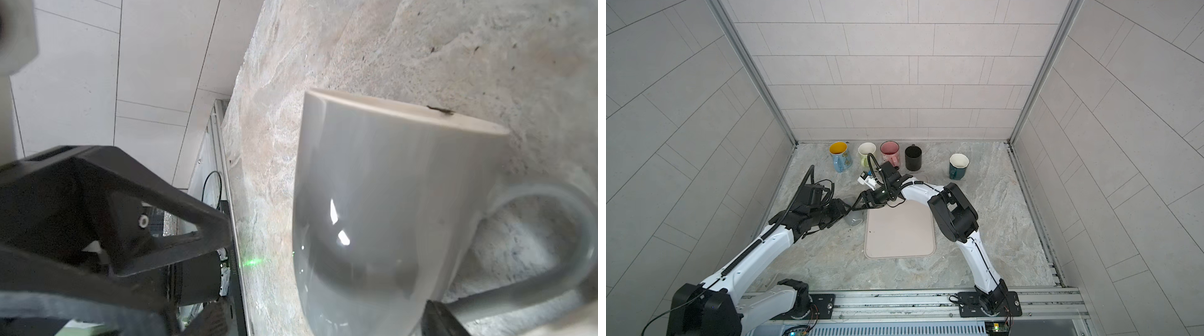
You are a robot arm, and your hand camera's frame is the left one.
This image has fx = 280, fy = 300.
Question: Depth of the handle at x=563, y=235 from the viewer? No need to be exact. Don't use digits.
Answer: four inches

Question: Left/right offset of the handle at x=563, y=235 with respect to the end effector? No need to be exact. Don't use digits.
Answer: four inches right

Question: Looking through the wrist camera, do I go up or down to face the handle at x=563, y=235 head-on?
Answer: up

